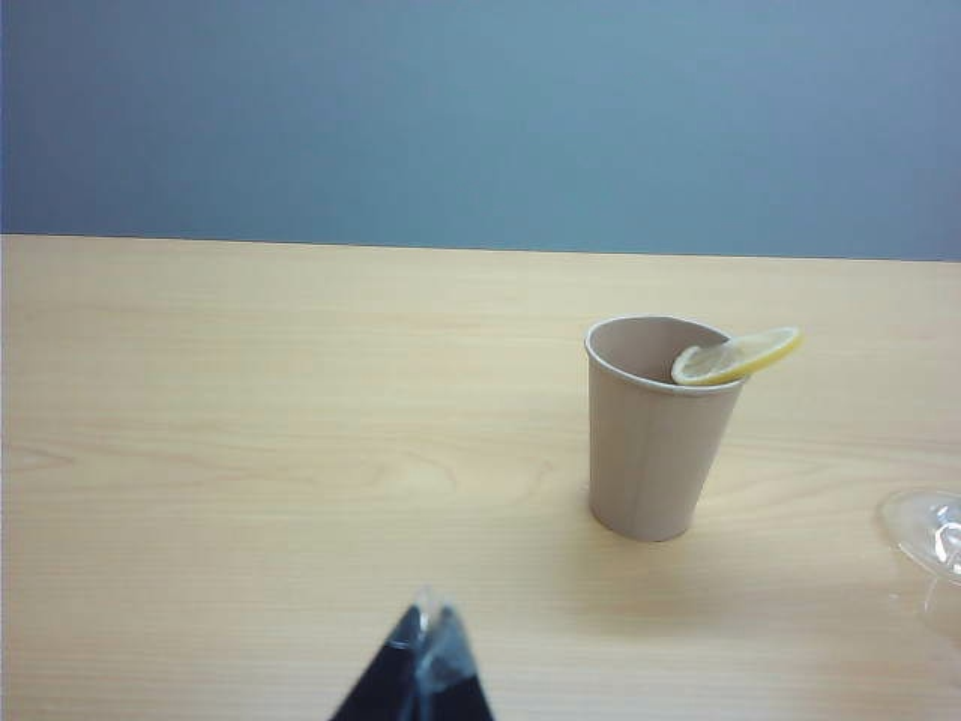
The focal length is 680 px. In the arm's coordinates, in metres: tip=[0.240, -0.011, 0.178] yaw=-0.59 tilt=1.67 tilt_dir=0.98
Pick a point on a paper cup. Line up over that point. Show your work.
Paper cup: at (656, 428)
Going straight down, the gripper lands: below the image
Gap right in the image ≈ 0.078 m
Gap up in the image ≈ 0.189 m
Image right, in the arm's axes = (cos(yaw), sin(yaw)) = (cos(-0.59), sin(-0.59)) = (0.831, -0.556)
Image up, in the arm's axes = (-sin(yaw), cos(yaw)) = (0.556, 0.831)
Move = gap right · image right + gap up · image up = 0.078 · (0.831, -0.556) + 0.189 · (0.556, 0.831) = (0.170, 0.114) m
Goal = tip + move = (0.240, -0.011) + (0.170, 0.114) = (0.410, 0.103) m
Length of the move = √(0.170² + 0.114²) = 0.205 m
Lined up already (within 0.02 m)? 0.205 ≥ 0.02, so no
